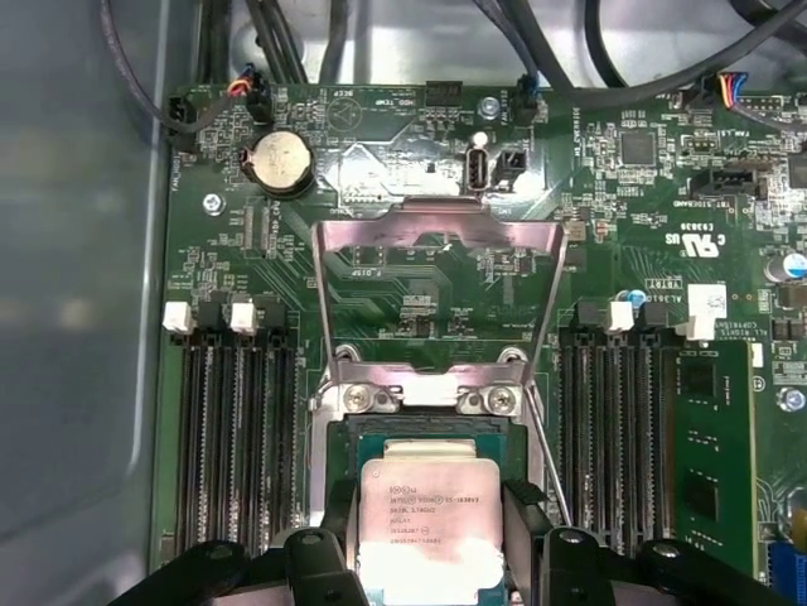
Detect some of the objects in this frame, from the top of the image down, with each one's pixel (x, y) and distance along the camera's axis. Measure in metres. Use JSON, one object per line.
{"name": "black cable", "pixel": [278, 22], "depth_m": 0.186}
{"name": "black cable", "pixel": [111, 38], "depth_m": 0.135}
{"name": "black cable", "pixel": [271, 49], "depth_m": 0.186}
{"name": "black cable", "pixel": [536, 53], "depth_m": 0.142}
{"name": "black cable", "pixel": [330, 65], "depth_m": 0.191}
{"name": "black cable", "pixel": [220, 66], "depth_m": 0.192}
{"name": "black cable", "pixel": [609, 75], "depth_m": 0.180}
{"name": "black cable", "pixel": [203, 76], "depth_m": 0.190}
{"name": "black cable", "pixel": [749, 114], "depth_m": 0.171}
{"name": "green motherboard", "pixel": [671, 379], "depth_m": 0.158}

